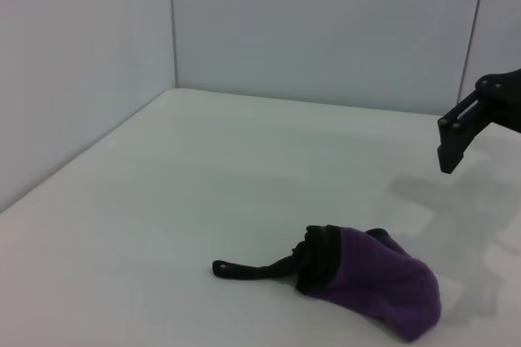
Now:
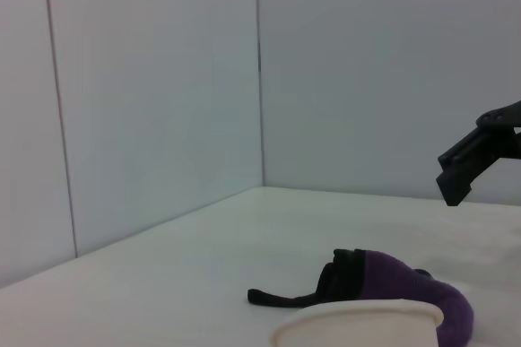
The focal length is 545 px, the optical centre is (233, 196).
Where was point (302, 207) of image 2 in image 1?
[228, 120]
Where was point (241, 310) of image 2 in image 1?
[208, 288]
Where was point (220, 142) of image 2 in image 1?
[133, 45]
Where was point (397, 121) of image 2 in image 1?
[324, 22]
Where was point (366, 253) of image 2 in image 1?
[341, 232]
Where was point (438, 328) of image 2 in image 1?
[413, 309]
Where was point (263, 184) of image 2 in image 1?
[176, 84]
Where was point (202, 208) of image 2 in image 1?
[119, 124]
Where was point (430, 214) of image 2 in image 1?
[356, 127]
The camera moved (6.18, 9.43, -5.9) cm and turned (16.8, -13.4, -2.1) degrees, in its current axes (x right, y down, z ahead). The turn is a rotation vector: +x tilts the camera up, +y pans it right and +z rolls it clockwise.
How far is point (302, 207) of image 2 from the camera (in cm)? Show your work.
Same point in image 1: (228, 120)
Lens distortion: small
Without the rotation = (228, 120) rotated by (-16.8, 13.4, 2.1) degrees = (359, 284)
Disparity in y = 284 − 207 = 77 px
Pixels from centre = 284 − 196 = 88 px
Depth = (focal length × move down − pixels from centre × move ahead) ÷ disparity = (545 × 9.43 − 88 × (-5.9)) ÷ 77 = (5139.35 − (-519.2)) ÷ 77 = 5658.55 ÷ 77 = 73.5 cm
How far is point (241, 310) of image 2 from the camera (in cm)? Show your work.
Same point in image 1: (208, 288)
Lens distortion: small
Without the rotation = (208, 288) rotated by (-16.8, 13.4, 2.1) degrees = (335, 472)
Disparity in y = 472 − 310 = 162 px
Pixels from centre = 472 − 196 = 276 px
Depth = (focal length × move down − pixels from centre × move ahead) ÷ disparity = (545 × 9.43 − 276 × (-5.9)) ÷ 162 = (5139.35 − (-1628.4)) ÷ 162 = 6767.75 ÷ 162 = 41.8 cm
